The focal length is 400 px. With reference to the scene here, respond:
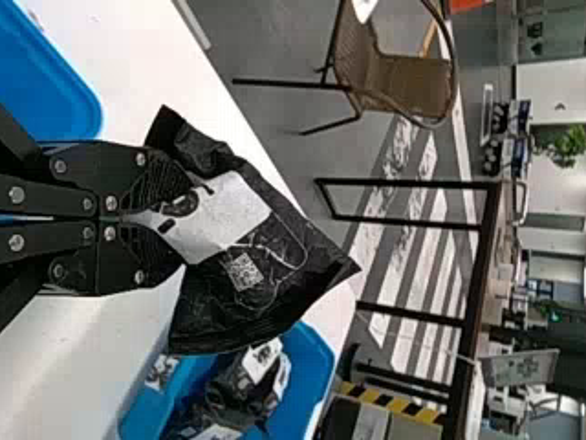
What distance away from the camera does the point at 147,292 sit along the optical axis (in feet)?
1.444

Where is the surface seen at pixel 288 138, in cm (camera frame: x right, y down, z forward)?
(-2.1, -41.6, 202.3)

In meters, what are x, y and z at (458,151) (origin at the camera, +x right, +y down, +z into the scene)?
(2.336, -0.969, 5.452)

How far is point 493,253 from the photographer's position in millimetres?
1523

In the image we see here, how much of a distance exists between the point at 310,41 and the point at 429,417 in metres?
2.254

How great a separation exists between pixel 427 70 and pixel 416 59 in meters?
0.076

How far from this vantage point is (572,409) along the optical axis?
7180 mm

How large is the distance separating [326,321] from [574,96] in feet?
31.691

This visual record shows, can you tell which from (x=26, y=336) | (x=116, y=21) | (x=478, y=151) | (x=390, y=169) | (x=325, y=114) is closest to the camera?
(x=26, y=336)

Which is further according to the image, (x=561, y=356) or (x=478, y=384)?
(x=561, y=356)

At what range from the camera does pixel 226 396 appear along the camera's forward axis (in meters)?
0.508

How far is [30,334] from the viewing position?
1.134ft

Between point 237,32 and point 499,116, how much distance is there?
799.3 centimetres

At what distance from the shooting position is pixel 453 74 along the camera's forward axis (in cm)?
170.0

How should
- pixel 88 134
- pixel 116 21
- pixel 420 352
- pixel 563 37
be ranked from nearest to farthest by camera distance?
pixel 88 134, pixel 116 21, pixel 420 352, pixel 563 37

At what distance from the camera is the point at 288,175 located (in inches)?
80.25

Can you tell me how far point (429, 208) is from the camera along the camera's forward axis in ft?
14.028

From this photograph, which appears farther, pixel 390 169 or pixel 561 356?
pixel 390 169

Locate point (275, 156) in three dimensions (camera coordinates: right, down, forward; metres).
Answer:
(-0.082, -0.309, 1.944)

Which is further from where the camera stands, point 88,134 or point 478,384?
point 478,384

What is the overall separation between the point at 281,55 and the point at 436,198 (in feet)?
10.535

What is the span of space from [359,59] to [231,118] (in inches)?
49.61

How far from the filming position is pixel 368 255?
2968 mm
